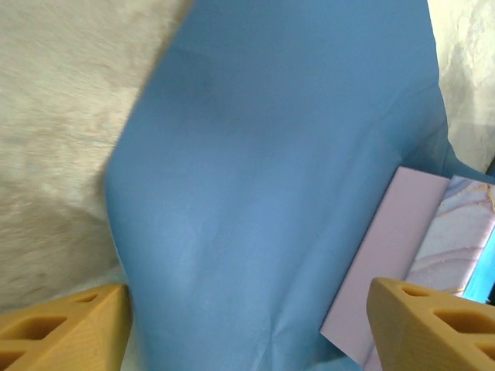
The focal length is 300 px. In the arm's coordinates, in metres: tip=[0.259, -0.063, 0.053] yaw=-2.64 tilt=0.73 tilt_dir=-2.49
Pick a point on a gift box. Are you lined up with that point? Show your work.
Gift box: pixel (460, 233)
Where the gripper would land, going straight down: (181, 241)
Error right in the image ~ 0.167 m
Error up in the image ~ -0.032 m, after correcting for the viewing angle (in raw pixels, the point is above the landing spot)
Image right, in the arm's axes = (cos(yaw), sin(yaw)) = (cos(-2.64), sin(-2.64)) = (-0.877, -0.481)
Image up, in the arm's axes = (-sin(yaw), cos(yaw)) = (0.481, -0.877)
Move = error right * image right + error up * image up = 0.167 * (-0.877, -0.481) + (-0.032) * (0.481, -0.877) = (-0.162, -0.052) m
New position = tip + move = (0.259, -0.063) + (-0.162, -0.052) = (0.097, -0.115) m
Distance to move = sqrt((-0.162)**2 + (-0.052)**2) = 0.170 m
Lined up (within 0.02 m)? 0.170 >= 0.02, so no
